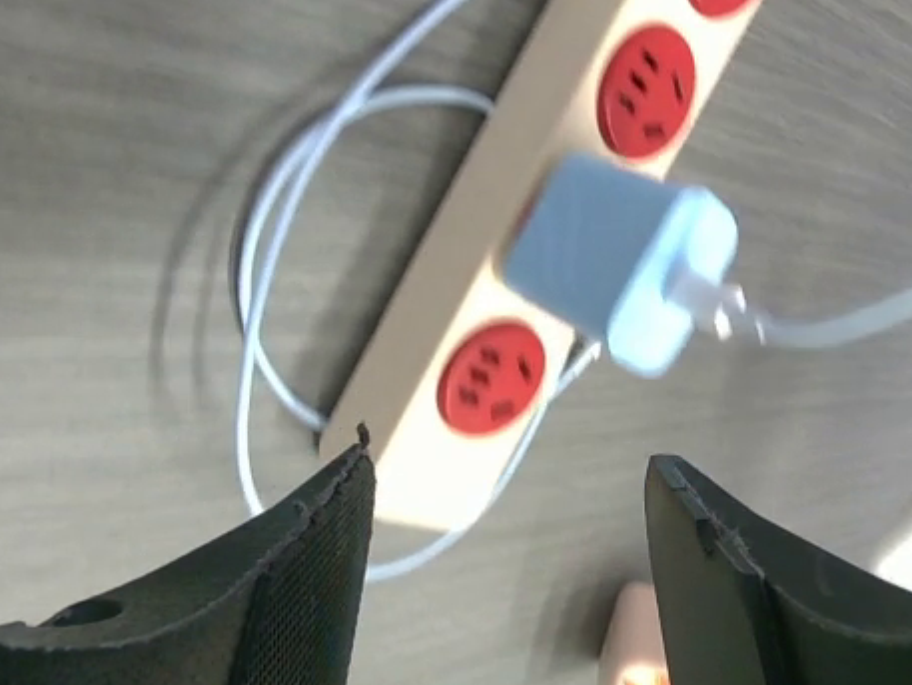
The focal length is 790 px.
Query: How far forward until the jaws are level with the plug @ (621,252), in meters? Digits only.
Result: 0.052
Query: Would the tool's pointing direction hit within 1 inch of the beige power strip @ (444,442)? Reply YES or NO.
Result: NO
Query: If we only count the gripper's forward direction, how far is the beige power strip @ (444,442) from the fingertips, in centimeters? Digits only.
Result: 4.3
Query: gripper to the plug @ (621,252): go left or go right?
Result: right
